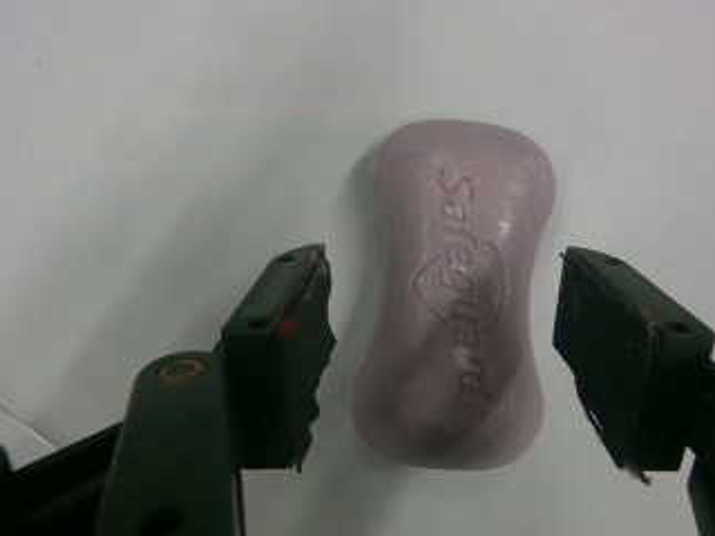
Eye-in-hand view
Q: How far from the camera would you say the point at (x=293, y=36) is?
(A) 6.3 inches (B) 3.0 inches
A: A
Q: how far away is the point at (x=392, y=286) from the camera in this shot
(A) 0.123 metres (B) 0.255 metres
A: A
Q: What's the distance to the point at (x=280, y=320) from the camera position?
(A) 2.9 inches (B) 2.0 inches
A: A
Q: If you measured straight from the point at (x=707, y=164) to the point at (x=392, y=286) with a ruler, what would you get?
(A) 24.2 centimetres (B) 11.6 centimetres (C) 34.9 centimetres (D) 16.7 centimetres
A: B
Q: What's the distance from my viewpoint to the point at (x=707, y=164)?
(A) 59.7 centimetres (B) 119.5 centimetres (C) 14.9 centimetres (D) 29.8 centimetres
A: C
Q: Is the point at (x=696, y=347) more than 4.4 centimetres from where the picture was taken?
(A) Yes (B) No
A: A
